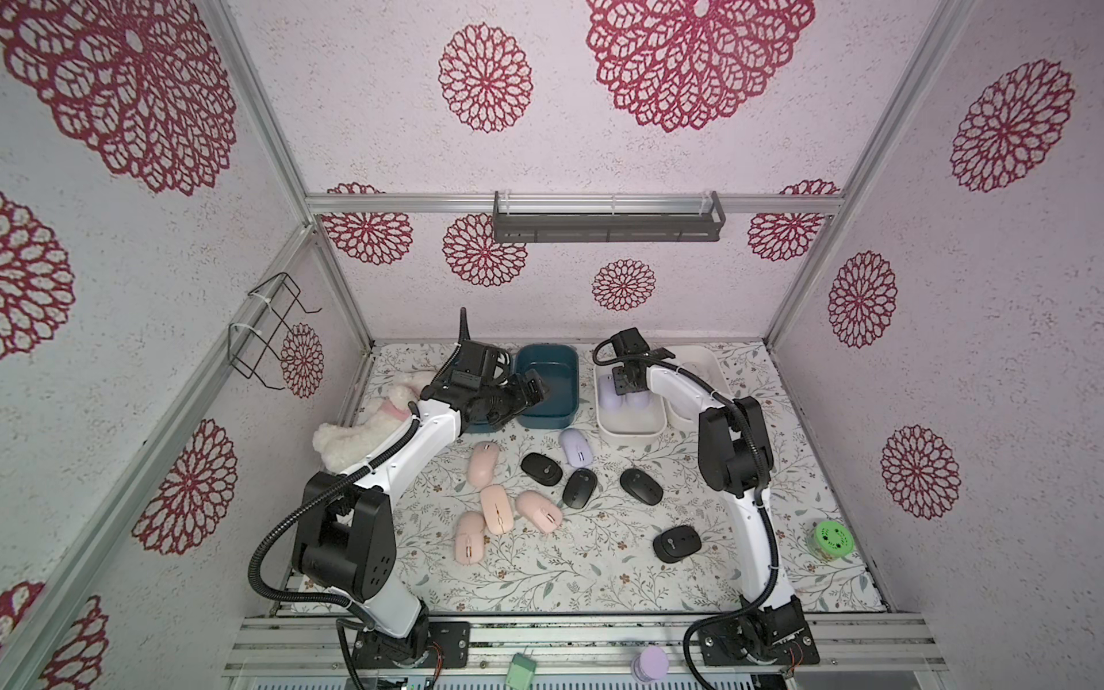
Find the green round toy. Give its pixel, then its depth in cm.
(831, 539), 83.0 cm
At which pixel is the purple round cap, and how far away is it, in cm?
(650, 663), 65.9 cm
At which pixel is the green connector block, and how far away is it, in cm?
(521, 670), 71.1 cm
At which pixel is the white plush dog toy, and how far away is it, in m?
(326, 438), 0.953 m
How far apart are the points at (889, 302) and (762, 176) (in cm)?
36.8
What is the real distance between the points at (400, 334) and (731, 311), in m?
0.956
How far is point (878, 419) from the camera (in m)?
0.894
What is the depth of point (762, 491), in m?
0.645
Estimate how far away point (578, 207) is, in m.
0.940
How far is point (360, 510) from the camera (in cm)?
44.5
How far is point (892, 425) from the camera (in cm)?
85.2
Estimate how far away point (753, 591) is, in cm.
66.2
